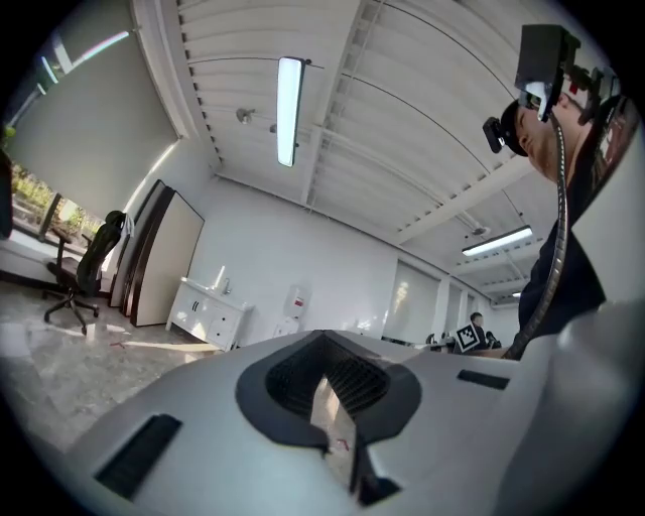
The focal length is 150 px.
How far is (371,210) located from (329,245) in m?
1.00

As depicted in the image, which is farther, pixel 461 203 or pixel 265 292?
pixel 265 292

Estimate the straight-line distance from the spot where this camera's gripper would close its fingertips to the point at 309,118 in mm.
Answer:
2083

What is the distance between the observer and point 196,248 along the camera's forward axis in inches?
87.50

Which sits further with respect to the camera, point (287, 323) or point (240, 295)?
point (240, 295)

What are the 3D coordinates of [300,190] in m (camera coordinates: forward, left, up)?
(2.703, 0.421, 1.262)

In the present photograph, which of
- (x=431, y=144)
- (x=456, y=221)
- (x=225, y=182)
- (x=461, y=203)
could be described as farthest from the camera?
(x=225, y=182)

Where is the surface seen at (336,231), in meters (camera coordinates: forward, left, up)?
(2.921, -0.250, 0.521)

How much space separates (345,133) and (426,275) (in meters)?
3.54

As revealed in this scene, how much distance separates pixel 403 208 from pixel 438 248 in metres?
1.45

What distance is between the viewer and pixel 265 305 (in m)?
2.30

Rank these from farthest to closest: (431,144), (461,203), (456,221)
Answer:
(456,221), (461,203), (431,144)

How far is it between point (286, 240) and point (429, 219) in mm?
2423

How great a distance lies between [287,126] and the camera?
1.19 metres

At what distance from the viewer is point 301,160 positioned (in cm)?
201.1

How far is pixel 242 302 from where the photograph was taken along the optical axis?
2224 millimetres

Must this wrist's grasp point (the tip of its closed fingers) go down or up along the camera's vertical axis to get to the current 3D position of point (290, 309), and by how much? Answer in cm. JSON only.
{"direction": "down", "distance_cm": 66.0}

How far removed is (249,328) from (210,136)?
3281 millimetres

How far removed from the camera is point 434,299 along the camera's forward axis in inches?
127.97

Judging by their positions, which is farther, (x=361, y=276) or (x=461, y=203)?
(x=361, y=276)

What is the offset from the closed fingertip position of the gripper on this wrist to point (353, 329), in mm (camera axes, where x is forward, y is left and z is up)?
(2412, -522, -1207)

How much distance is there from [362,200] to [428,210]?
1088mm

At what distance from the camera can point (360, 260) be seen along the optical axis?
289.1cm

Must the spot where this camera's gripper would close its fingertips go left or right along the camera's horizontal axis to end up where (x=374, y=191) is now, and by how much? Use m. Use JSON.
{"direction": "right", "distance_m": 0.775}

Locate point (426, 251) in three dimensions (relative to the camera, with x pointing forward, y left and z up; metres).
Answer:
(3.107, -2.380, 0.152)

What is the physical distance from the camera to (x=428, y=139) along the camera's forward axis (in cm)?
115.0

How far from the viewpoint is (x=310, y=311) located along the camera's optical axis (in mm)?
2442
